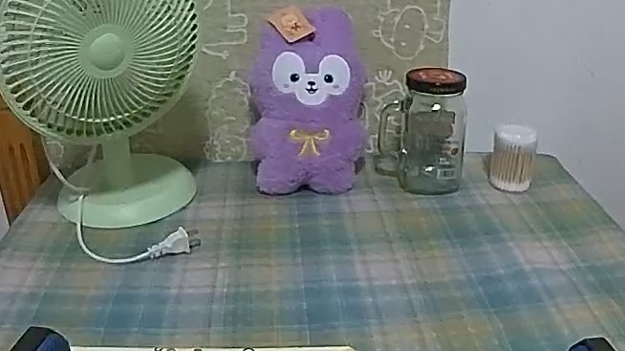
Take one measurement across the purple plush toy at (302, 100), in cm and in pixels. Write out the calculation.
Real size ≈ 12.5 cm
Edge pixels: (254, 101), (360, 99)
Size in the image = √((360 - 254)² + (101 - 99)²) = 106 px
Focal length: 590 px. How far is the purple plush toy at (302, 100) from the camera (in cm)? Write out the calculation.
Depth = focal length · real size / size in the image = 590 · 12.5 / 106 = 69.6 cm
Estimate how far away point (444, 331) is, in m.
0.47
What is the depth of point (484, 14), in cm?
74.1
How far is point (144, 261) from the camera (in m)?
0.57
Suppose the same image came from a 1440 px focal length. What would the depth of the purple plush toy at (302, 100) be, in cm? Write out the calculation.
Depth = focal length · real size / size in the image = 1440 · 12.5 / 106 = 169.8 cm
